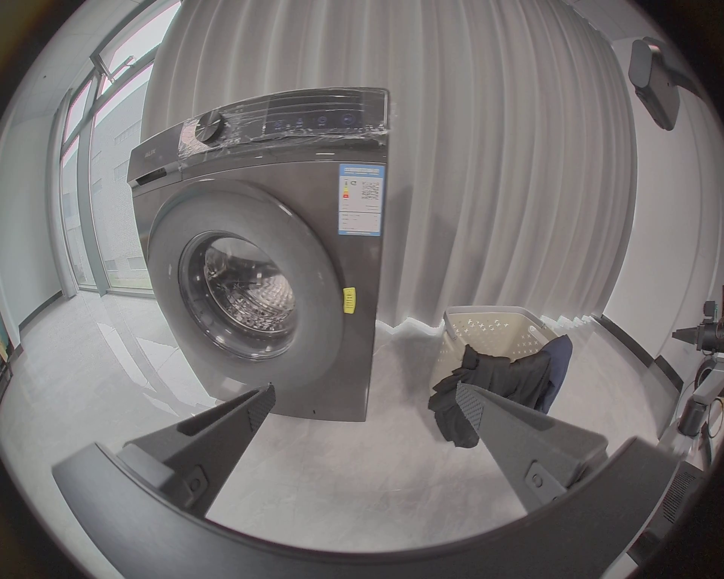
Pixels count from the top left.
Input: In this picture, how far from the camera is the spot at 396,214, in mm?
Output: approximately 817 mm
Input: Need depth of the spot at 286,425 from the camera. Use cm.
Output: approximately 54.5 cm
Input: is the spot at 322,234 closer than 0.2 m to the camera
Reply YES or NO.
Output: NO
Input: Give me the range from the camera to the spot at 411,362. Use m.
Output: approximately 0.840 m
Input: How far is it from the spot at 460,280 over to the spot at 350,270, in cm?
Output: approximately 81.9 cm
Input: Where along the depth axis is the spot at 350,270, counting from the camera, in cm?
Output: approximately 33.4 cm
